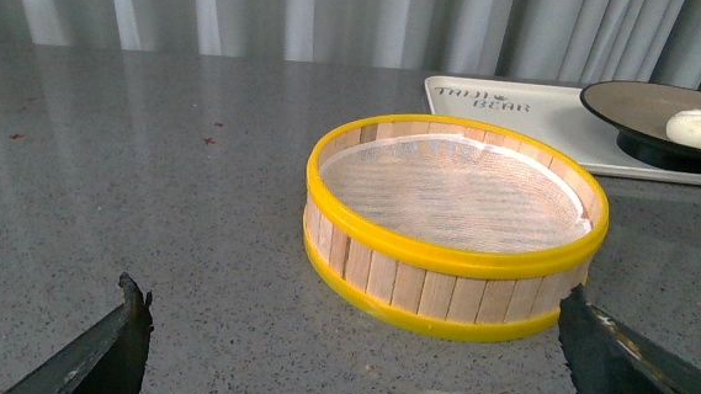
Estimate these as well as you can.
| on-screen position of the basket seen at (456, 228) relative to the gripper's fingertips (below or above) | above |
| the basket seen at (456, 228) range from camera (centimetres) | 36.7 |
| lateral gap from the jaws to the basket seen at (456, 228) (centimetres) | right 10.4 |
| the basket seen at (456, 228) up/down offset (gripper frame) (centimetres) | down 12.6 |
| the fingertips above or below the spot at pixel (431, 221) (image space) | below |
